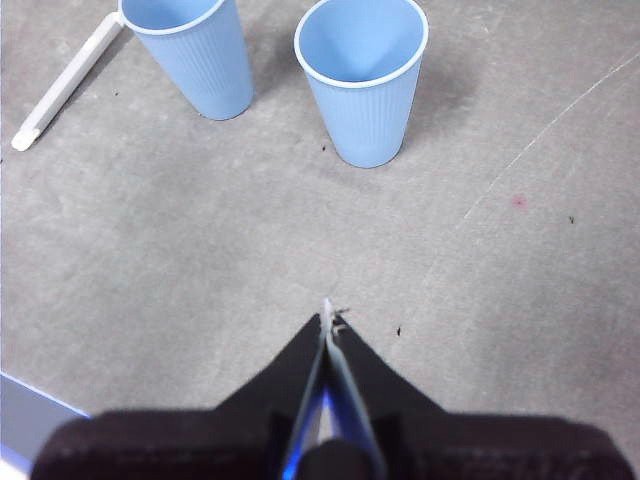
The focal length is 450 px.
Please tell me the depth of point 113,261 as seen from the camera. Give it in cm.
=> 36.1 cm.
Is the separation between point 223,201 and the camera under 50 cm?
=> Yes.
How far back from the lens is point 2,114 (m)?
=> 0.445 m.
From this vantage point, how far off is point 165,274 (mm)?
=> 351 mm.
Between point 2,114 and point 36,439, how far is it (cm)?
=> 31.8 cm.
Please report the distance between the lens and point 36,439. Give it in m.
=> 0.310 m.
